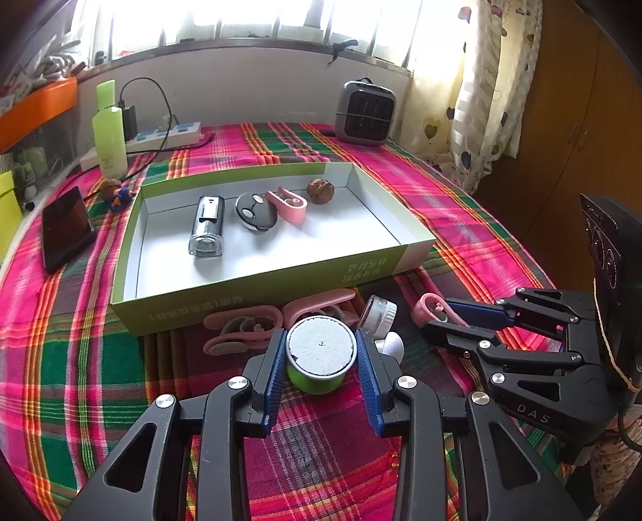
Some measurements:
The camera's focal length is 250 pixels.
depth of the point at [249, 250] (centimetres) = 19.5
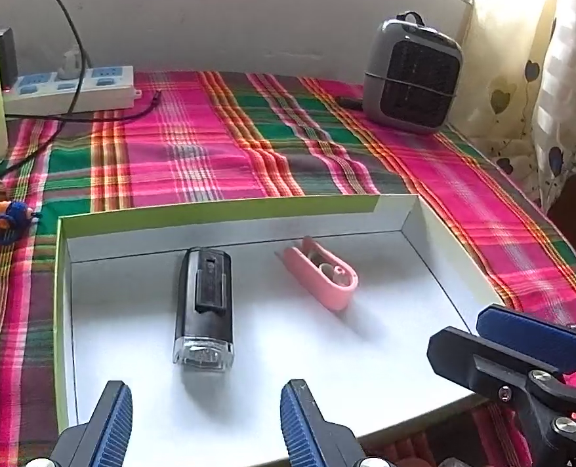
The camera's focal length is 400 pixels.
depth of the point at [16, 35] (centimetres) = 42.2
